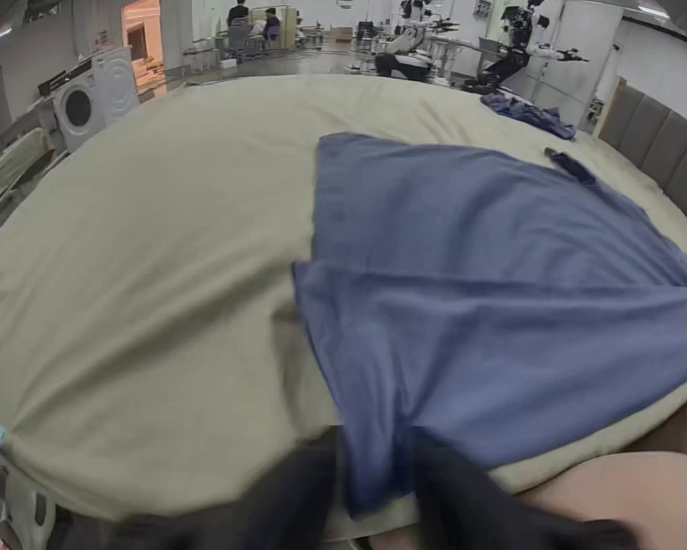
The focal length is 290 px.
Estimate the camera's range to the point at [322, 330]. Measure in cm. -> I'd estimate 16.3cm.
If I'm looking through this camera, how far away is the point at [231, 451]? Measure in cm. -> About 11.6cm from the camera.
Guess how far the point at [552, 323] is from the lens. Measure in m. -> It's about 0.154m away.
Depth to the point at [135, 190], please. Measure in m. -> It's roughly 0.291m from the lens.
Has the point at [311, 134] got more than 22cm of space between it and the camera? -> yes
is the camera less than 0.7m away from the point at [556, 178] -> yes
